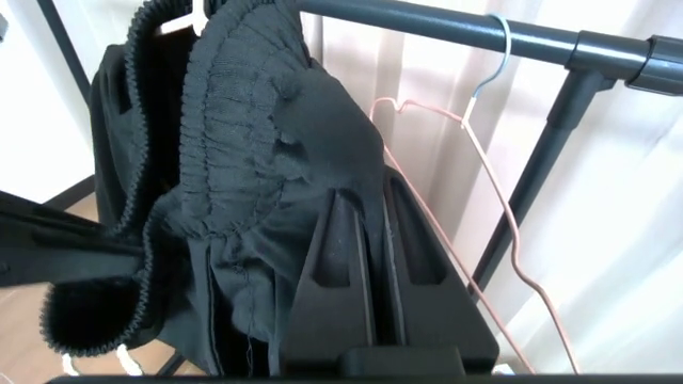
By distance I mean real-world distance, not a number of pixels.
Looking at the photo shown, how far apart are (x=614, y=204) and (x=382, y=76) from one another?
551 mm

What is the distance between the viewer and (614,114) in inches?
23.13

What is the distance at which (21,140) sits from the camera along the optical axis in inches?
54.83

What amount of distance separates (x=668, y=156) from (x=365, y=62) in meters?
0.600

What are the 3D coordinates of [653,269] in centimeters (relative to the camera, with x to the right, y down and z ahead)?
(67.5, 16.5, 72.4)

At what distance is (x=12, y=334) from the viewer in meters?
1.242

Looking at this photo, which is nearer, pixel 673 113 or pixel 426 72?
pixel 673 113

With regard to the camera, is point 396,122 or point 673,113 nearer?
point 673,113

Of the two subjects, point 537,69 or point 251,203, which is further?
point 537,69

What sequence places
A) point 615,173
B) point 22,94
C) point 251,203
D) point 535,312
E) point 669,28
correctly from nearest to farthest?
point 251,203
point 669,28
point 615,173
point 535,312
point 22,94

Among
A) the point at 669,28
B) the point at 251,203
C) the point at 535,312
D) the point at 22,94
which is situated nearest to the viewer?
the point at 251,203

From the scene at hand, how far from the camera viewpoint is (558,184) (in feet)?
2.347

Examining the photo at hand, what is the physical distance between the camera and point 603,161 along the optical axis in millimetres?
644

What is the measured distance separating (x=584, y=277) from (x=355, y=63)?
30.04 inches

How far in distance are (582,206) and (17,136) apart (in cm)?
197.7

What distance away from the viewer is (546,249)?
834 mm

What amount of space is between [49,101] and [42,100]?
36 millimetres

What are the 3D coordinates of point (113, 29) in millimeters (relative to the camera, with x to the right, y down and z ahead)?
(-750, -540, 1103)

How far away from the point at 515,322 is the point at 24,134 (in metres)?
2.005

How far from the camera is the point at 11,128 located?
1336 mm

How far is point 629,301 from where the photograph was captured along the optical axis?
0.803 m

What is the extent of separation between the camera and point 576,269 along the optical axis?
2.706 feet

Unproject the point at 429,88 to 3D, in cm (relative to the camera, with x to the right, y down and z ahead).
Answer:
(19.4, -23.0, 74.6)
